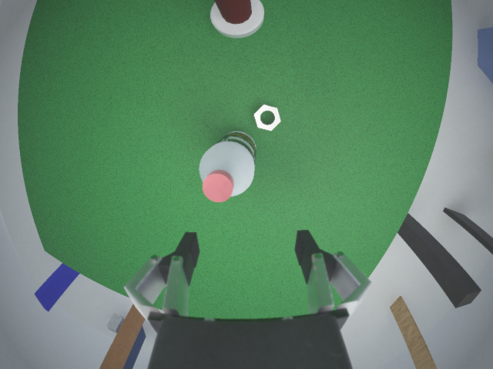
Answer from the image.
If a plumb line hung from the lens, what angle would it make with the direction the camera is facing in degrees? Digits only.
22
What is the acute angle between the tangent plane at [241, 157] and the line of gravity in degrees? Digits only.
30
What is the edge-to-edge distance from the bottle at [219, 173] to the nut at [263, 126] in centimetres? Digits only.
2.3
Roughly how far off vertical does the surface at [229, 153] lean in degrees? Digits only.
30
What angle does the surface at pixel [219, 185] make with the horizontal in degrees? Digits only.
0
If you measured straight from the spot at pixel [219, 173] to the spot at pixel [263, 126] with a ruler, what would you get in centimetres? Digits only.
16.5
